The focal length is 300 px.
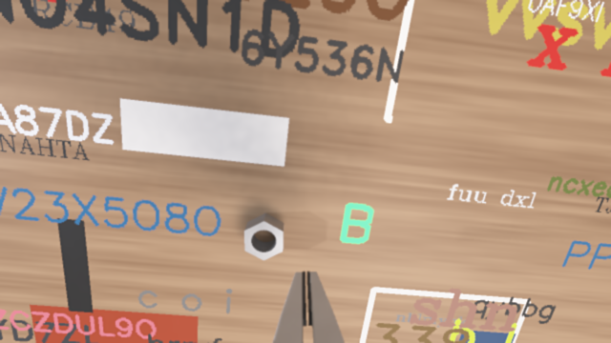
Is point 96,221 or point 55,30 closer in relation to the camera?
point 55,30

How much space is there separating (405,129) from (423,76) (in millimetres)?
25

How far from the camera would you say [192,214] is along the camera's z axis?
0.509ft

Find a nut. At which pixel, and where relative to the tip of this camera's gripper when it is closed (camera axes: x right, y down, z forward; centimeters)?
(261,246), offset (-2.4, -0.6, 3.0)

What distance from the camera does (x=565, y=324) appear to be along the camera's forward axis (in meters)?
0.184

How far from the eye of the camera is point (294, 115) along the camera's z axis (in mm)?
142

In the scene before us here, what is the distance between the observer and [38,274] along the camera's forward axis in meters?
0.162

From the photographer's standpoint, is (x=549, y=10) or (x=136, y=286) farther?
(x=136, y=286)

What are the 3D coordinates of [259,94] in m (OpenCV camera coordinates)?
(-0.022, -0.036, 0.139)

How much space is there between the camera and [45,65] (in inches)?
5.21

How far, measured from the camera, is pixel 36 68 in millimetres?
133

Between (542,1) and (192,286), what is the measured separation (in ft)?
0.730

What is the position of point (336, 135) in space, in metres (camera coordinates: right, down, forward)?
(0.015, -0.018, 0.146)

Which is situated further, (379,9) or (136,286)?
(136,286)

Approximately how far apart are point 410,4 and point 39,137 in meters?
0.182

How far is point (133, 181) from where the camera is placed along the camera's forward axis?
0.489ft

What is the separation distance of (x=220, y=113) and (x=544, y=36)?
0.505 feet

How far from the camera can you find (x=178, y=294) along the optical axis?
16.9 centimetres
